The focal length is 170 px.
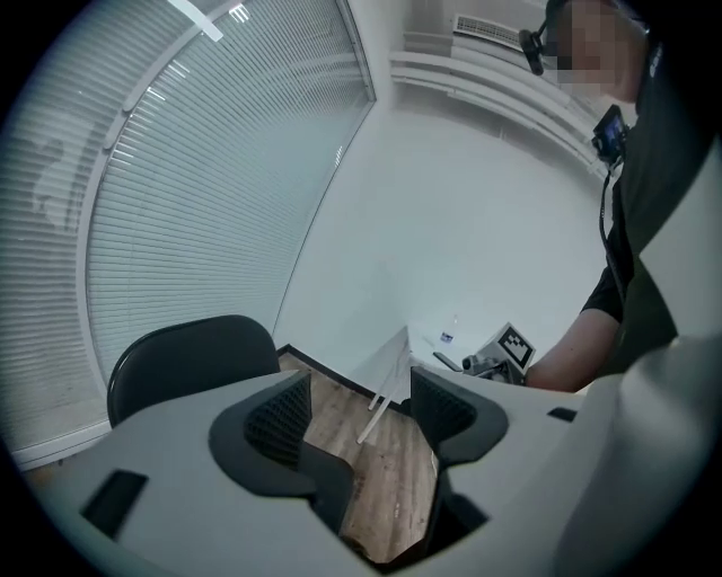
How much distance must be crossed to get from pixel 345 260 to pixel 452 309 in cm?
89.3

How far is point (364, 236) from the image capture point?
1.272 meters

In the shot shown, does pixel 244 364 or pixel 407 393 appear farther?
pixel 407 393

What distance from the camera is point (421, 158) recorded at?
3.645ft

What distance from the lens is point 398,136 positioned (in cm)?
113.0

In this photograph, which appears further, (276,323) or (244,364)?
(276,323)

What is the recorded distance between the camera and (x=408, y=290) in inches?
48.22

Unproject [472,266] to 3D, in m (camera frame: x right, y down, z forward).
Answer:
(0.801, -0.158, 1.107)

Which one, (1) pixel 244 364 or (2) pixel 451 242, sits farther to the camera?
(2) pixel 451 242

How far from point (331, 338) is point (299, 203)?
1.051 m

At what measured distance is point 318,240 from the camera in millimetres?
1361

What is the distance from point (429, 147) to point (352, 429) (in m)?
2.207

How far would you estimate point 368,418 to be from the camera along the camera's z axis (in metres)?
1.107

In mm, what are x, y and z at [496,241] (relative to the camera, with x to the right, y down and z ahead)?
(1002, -346, 1047)

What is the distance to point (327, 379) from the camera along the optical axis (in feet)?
4.543

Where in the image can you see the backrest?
(186, 355)

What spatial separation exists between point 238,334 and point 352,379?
1224mm

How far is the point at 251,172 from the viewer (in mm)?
573
